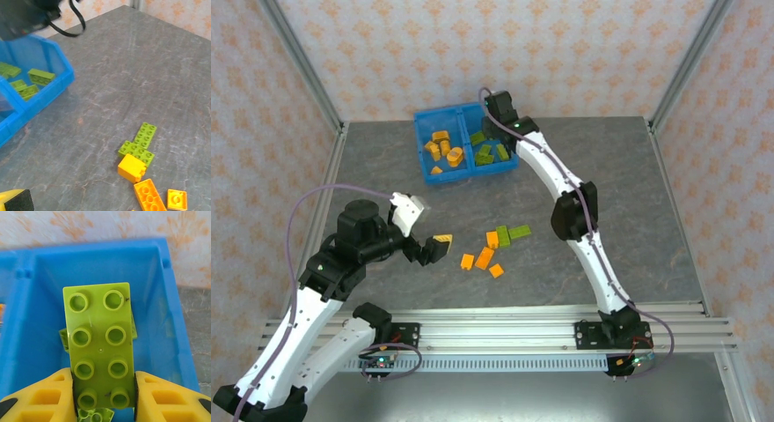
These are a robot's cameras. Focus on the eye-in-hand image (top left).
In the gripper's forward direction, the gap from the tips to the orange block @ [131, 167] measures 0.219 meters.
